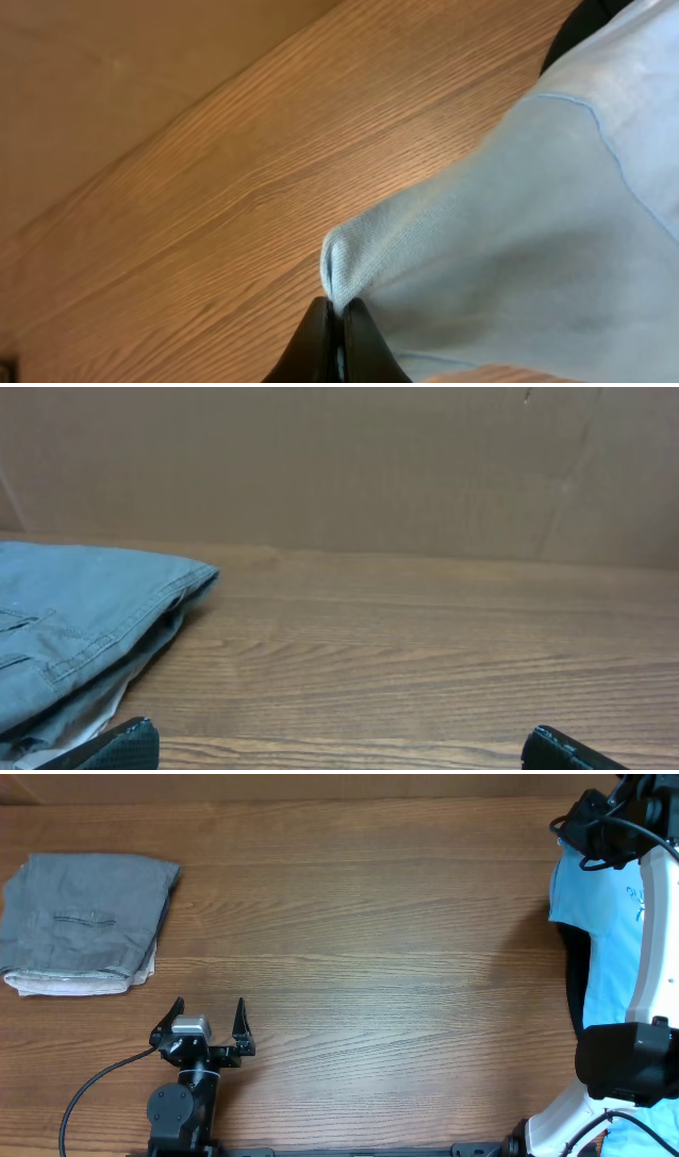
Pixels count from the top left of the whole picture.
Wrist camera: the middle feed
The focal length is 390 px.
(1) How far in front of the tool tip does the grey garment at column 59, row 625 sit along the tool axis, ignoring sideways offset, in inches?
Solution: 6.7 inches.
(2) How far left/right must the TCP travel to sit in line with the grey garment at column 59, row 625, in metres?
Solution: I'd say 0.208 metres left.
